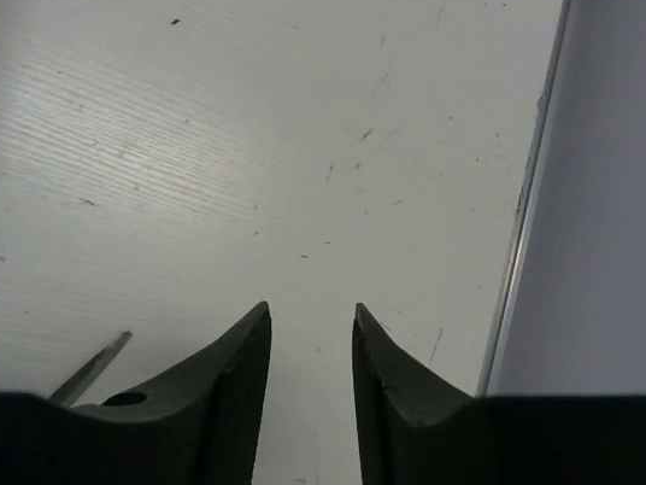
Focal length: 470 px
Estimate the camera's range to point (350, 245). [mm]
about 375 mm

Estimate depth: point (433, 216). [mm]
about 403 mm

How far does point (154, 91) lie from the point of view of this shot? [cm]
about 32.4 cm

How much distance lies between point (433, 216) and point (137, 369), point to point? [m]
about 0.260 m

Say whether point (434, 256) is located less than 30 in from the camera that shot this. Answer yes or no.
yes

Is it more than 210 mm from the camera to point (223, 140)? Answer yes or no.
yes

